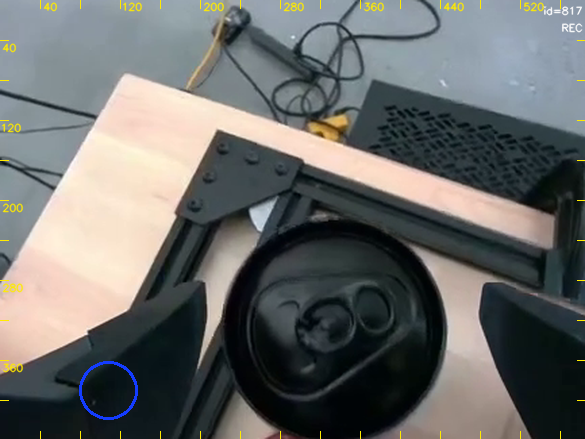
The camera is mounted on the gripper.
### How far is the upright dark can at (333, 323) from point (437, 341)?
2.5 centimetres

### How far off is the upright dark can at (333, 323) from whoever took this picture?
10.5 centimetres

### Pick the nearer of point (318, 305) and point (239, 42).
point (318, 305)

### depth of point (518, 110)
114.9 centimetres

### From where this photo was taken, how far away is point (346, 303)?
10.6 centimetres

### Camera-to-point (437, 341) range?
10.1 centimetres

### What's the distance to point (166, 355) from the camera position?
8.4 centimetres

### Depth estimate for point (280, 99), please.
127.6 centimetres

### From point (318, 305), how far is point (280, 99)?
122.6 centimetres

